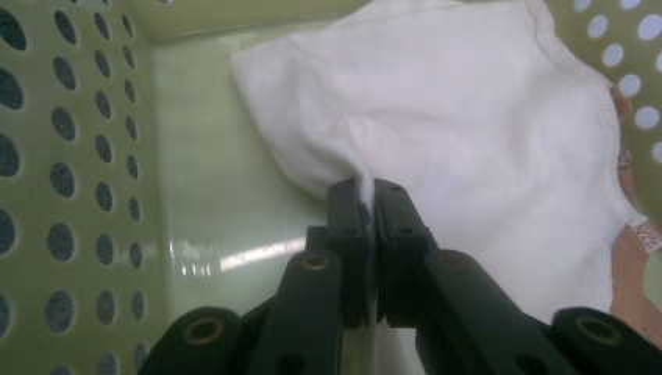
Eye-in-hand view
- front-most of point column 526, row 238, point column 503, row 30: Point column 526, row 238.
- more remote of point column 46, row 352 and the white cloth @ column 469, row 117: The white cloth @ column 469, row 117.
